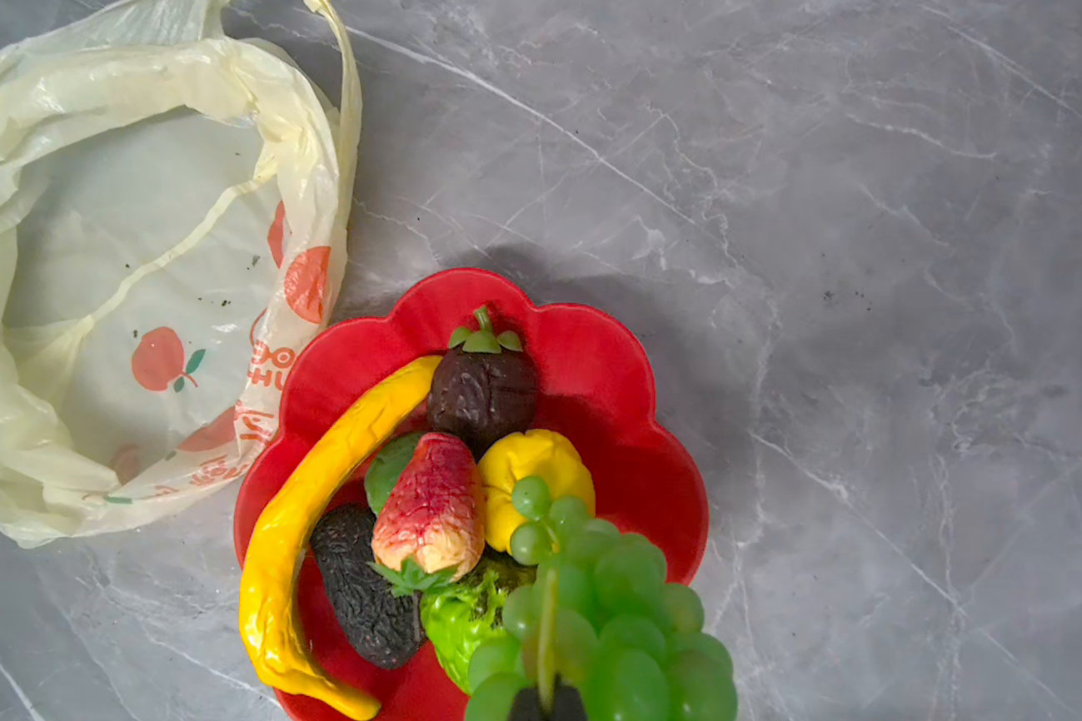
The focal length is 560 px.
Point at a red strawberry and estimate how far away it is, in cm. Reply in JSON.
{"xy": [431, 519], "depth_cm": 24.2}
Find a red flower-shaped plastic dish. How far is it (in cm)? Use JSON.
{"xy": [598, 386], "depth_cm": 31.6}
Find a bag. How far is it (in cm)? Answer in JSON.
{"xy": [109, 192], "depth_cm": 43.2}
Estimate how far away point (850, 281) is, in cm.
32.8
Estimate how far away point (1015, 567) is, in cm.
29.2
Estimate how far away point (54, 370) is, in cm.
41.1
